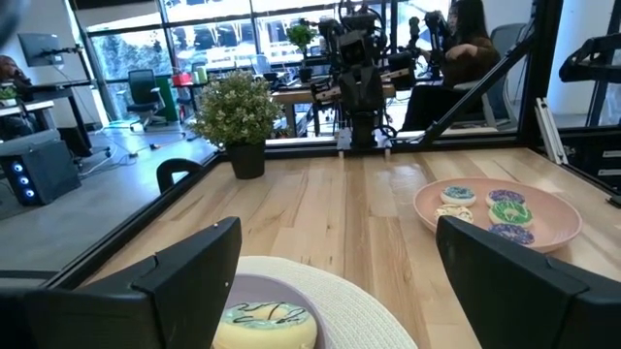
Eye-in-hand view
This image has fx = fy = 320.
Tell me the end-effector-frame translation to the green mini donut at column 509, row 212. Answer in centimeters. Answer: 24.2cm to the right, 12.4cm down, 26.5cm forward
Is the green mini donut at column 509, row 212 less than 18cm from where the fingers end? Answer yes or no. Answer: No
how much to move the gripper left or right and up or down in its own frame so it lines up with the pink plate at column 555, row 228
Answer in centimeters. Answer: 28.5cm to the right, 13.2cm down
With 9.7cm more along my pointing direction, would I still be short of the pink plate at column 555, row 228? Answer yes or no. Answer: Yes
